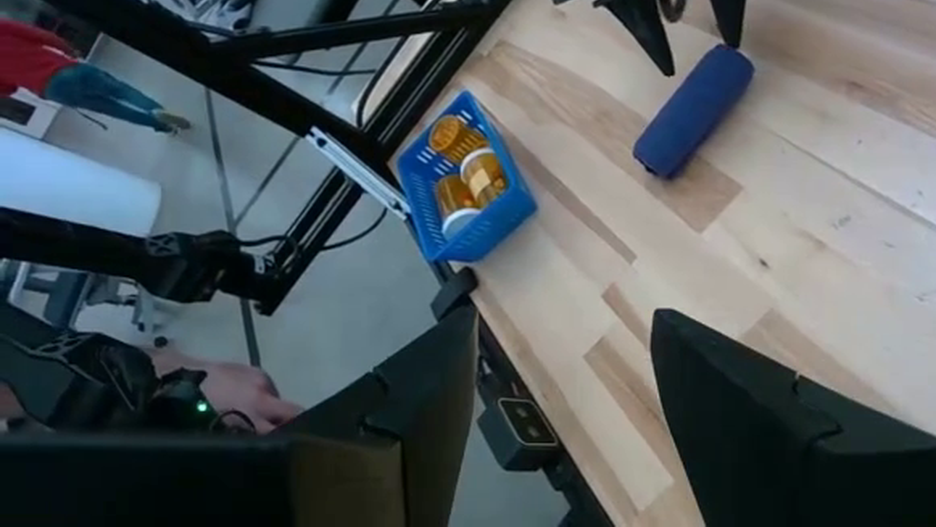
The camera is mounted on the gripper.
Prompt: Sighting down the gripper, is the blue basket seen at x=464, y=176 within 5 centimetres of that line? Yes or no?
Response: No.

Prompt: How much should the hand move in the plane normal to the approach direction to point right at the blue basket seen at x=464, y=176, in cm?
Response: Left by 6.3 centimetres and down by 6.9 centimetres.

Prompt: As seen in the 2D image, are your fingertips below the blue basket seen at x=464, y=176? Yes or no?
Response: Yes.

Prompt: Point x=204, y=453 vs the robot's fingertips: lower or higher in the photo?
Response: Lower.

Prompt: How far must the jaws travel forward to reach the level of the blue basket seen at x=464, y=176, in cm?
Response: 41.6 centimetres.

